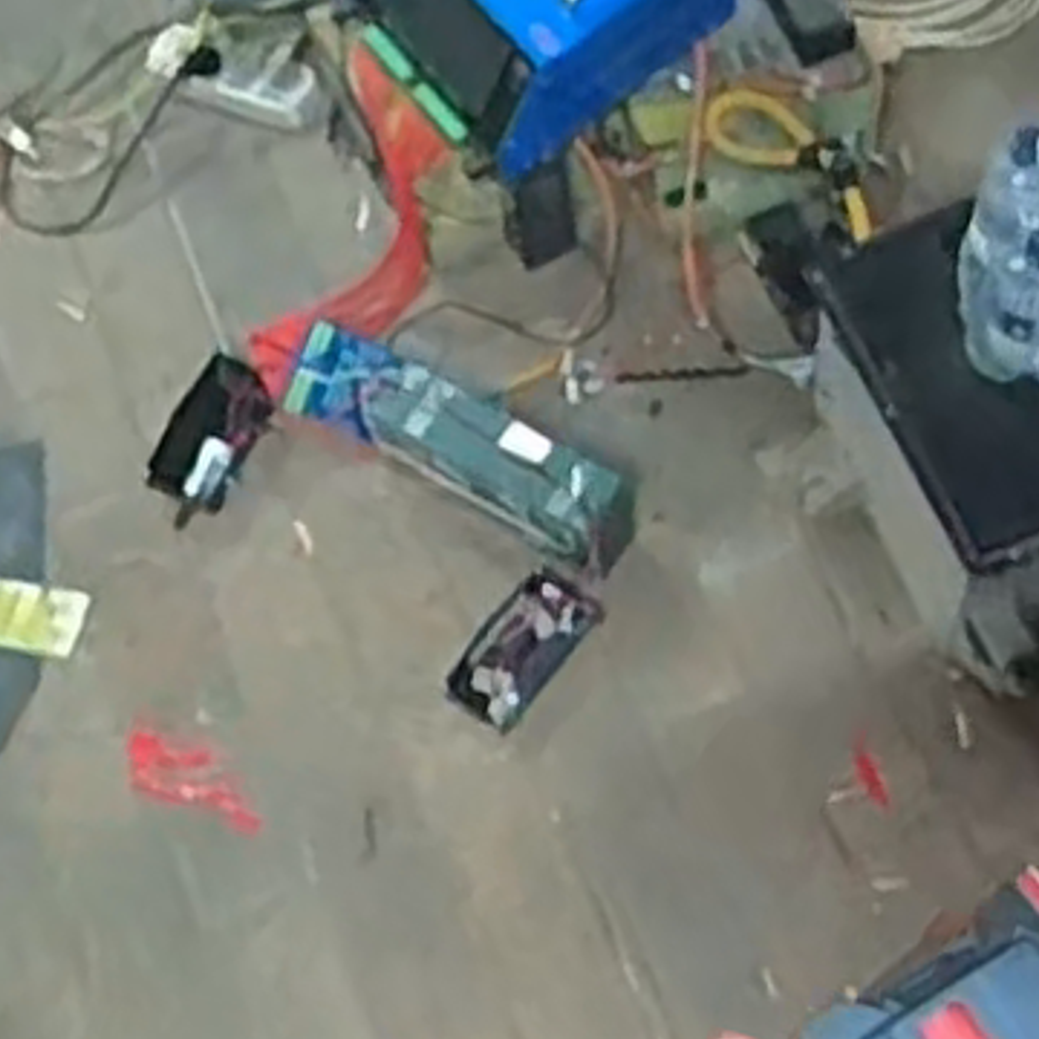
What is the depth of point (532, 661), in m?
1.575
